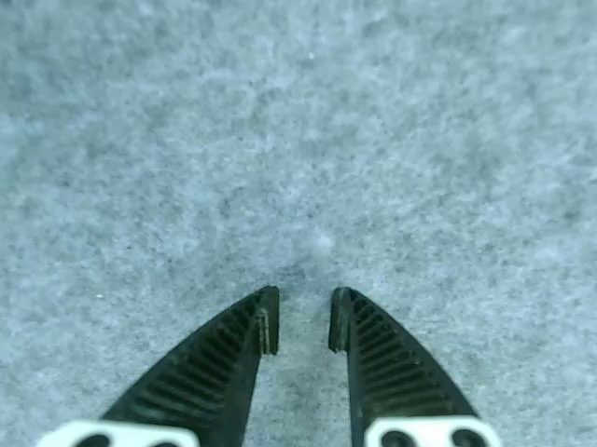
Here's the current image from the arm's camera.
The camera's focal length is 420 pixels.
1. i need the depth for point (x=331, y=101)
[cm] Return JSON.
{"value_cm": 9.9}
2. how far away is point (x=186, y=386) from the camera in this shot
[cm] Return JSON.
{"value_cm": 8.4}
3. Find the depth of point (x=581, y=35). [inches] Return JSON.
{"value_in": 3.7}
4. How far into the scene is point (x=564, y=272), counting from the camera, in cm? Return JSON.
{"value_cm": 11.8}
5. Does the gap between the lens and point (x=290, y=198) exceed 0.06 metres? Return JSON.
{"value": true}
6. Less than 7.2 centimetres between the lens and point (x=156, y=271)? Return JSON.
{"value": false}
